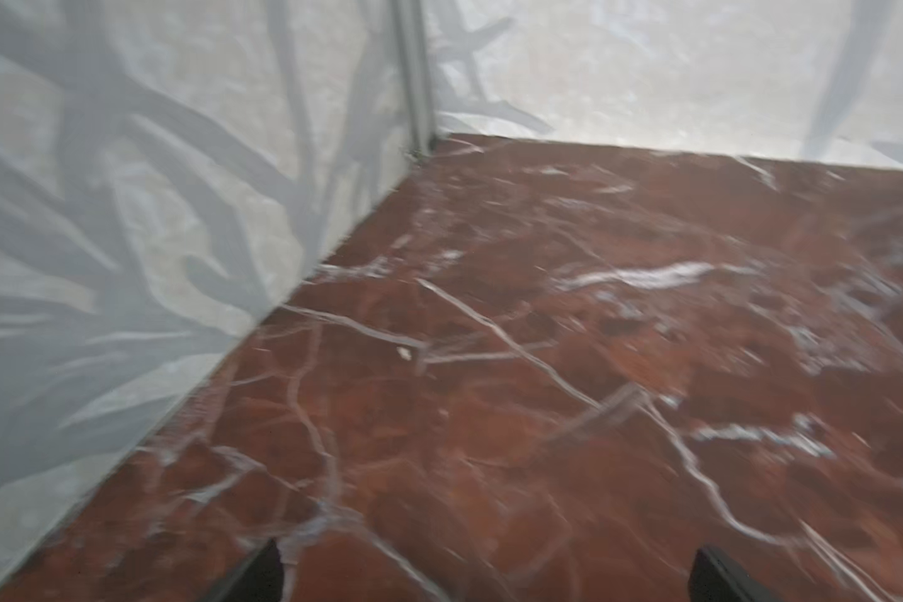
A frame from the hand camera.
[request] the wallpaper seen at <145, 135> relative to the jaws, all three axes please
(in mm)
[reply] left 192 mm, up 72 mm, forward 205 mm
